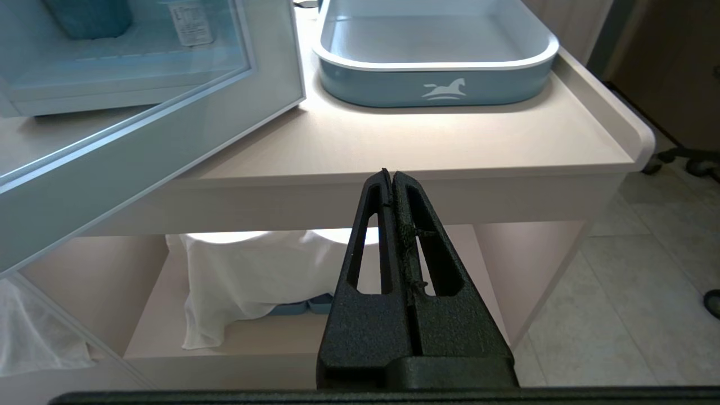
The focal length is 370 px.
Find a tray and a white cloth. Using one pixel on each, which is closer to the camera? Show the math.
Tray: pixel (411, 52), depth ≈ 61.3 cm
White cloth: pixel (41, 346), depth ≈ 74.0 cm
Compare the depths: 61.3 < 74.0
Closer: tray
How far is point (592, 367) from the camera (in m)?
1.119
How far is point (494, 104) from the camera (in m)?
0.492
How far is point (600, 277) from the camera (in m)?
1.323
